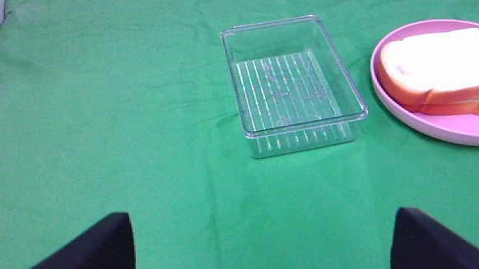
Looking down the gripper's axis, how far ahead of the tips is the plate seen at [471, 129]? Tell me briefly. -> About 33 cm.
How far is the sandwich beyond where the jaws currently end, along the gripper axis? Tell me briefly. -> Around 34 cm to go.
does the gripper need to shift right to line up with the plate
(Y/N) -> Y
In which direction and by how much should the end effector translate sideways to align with the sandwich? Tell me briefly. -> About 21 cm to the right, I think.
